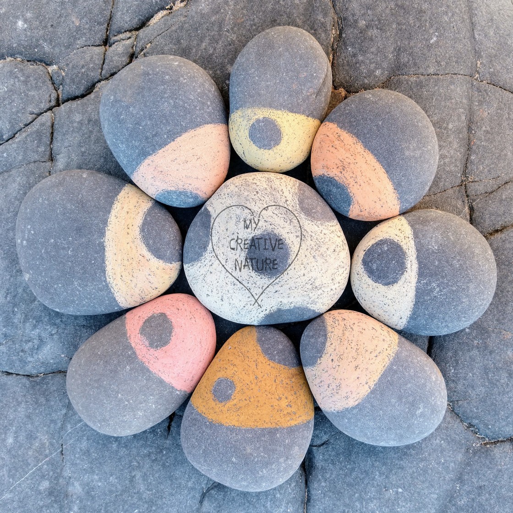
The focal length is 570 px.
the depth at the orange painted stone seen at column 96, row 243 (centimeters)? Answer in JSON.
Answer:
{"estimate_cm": 28.3}
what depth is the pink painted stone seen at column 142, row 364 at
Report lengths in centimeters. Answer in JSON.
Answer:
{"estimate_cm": 28.3}
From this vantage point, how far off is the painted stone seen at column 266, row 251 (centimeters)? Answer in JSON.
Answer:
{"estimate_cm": 27.9}
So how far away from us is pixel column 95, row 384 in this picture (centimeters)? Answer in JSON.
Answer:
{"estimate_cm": 28.3}
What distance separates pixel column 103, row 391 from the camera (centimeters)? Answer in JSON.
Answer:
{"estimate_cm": 28.2}
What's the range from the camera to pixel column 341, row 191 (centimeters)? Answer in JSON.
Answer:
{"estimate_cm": 28.4}
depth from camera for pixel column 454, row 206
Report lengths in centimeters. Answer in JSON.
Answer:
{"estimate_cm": 30.8}
